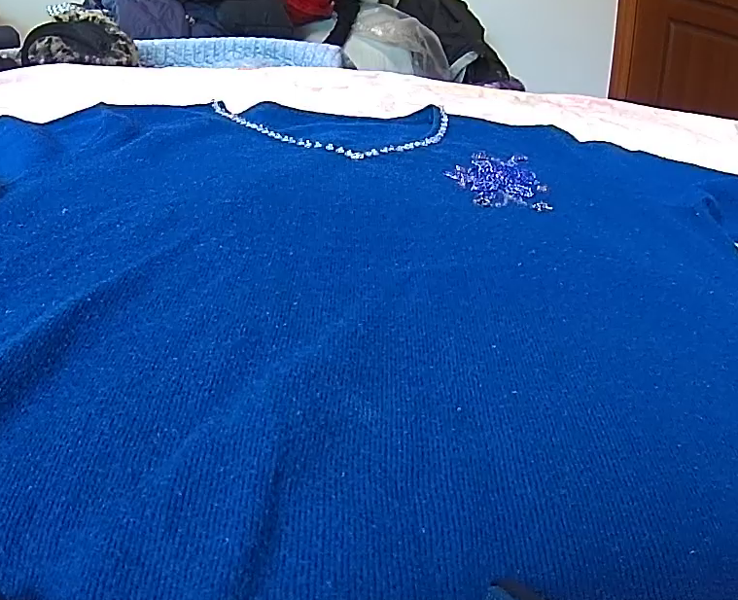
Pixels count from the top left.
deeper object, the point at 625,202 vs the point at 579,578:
the point at 625,202
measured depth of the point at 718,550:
16.3cm
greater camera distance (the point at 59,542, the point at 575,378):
the point at 575,378
